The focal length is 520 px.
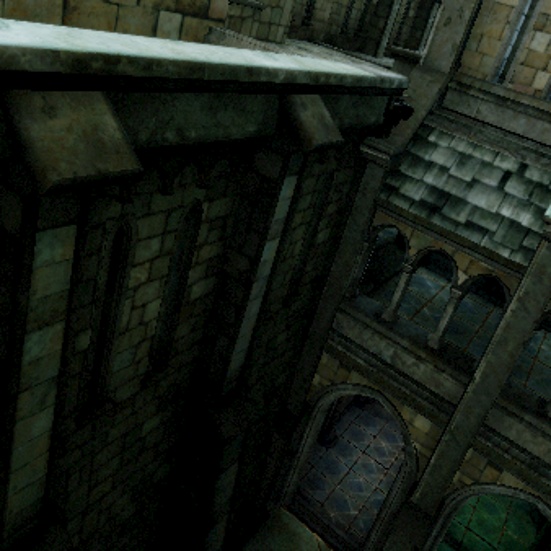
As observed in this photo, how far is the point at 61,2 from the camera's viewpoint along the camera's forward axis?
700 centimetres

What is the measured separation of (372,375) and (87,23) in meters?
7.94

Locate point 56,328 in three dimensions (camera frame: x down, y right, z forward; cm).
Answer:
(40, -182, 454)

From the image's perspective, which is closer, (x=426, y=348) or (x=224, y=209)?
(x=224, y=209)

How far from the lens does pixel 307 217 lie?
8522 mm

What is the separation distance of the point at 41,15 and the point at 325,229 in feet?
18.2

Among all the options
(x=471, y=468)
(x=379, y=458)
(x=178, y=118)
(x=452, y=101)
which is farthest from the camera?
(x=379, y=458)

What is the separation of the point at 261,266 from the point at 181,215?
1551mm

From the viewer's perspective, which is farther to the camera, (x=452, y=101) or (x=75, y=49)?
(x=452, y=101)

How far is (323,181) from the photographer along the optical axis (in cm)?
833

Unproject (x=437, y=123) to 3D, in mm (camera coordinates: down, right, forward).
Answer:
(-2885, 3048, 9346)

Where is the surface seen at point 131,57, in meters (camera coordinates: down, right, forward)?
(-1.66, -1.08, 3.79)

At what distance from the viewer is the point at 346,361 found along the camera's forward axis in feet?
35.1

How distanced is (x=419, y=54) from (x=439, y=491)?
31.6 ft

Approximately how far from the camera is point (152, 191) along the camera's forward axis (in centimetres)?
528

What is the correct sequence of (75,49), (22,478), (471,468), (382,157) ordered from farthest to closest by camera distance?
(471,468) → (382,157) → (22,478) → (75,49)

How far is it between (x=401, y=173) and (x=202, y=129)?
5.24 metres

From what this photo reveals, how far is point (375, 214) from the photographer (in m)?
9.75

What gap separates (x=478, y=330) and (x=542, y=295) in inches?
195

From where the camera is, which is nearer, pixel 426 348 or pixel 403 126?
pixel 403 126

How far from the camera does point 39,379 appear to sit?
471 centimetres

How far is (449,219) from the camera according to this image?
8748mm

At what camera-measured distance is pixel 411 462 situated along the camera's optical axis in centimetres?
1085
